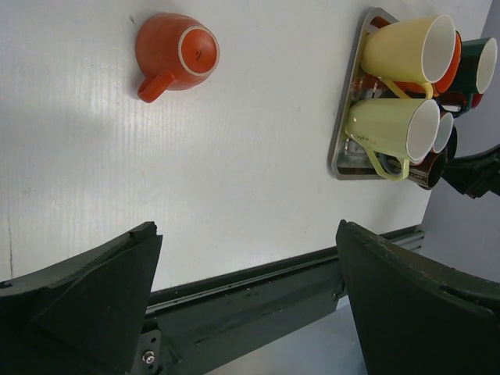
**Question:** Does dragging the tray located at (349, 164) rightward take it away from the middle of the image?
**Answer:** Yes

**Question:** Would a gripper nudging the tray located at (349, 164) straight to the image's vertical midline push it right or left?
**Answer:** Left

